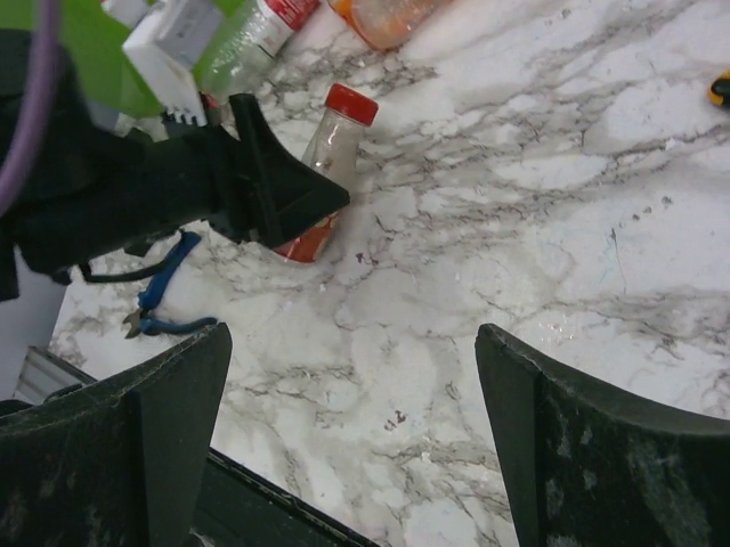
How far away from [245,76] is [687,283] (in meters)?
0.468

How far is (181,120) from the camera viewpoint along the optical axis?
29.1 centimetres

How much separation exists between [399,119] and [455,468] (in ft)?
0.945

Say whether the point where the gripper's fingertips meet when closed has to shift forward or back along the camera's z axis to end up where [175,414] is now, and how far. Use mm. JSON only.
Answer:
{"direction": "back", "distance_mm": 41}

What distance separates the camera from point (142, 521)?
0.092m

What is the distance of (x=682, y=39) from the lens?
0.938 feet

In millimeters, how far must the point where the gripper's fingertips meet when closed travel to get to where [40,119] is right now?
176

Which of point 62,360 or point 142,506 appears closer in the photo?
point 142,506

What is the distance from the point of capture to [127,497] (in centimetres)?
8.7

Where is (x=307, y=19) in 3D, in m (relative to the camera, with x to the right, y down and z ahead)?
(-0.068, -0.285, 0.491)

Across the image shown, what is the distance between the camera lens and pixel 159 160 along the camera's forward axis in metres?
0.274

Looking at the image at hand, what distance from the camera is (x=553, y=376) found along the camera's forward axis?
0.095 metres

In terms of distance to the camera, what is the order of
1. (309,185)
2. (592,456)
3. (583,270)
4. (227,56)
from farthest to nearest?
(227,56) → (309,185) → (583,270) → (592,456)

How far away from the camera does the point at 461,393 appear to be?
1.037 feet

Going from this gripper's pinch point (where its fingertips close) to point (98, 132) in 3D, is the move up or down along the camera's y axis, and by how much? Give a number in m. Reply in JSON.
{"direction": "up", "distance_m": 0.096}

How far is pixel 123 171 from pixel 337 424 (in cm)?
24.1

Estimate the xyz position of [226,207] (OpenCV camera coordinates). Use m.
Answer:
(-0.094, -0.046, 0.296)

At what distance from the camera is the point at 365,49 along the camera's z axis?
0.435 meters

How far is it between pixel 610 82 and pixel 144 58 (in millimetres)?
303

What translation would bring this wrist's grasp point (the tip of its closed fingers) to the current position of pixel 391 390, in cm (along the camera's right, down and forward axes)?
(2.4, 6.8, 19.6)

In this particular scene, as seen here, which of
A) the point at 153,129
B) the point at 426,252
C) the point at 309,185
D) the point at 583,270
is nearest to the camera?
the point at 583,270

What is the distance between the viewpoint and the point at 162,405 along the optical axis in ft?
0.335

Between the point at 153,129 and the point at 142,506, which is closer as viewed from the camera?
the point at 142,506

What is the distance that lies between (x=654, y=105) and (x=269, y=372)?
0.366 m

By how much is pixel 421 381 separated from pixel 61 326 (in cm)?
58.6

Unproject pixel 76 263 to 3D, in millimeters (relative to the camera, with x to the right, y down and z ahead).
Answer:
(-173, -8, 263)

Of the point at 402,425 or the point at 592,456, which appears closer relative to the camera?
the point at 592,456
